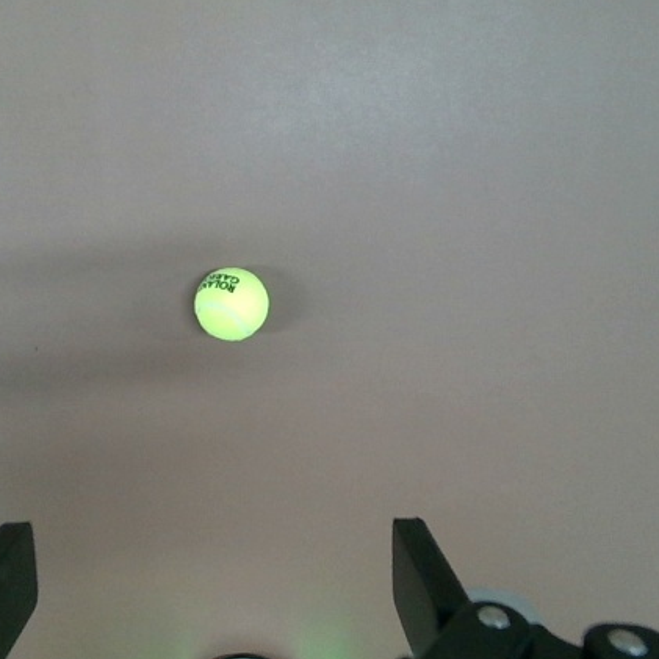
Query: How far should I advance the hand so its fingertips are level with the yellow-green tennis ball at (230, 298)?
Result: Approximately 380 millimetres.
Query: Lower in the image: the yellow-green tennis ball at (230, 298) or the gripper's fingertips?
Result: The gripper's fingertips.
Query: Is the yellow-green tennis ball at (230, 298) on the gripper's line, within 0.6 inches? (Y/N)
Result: N.
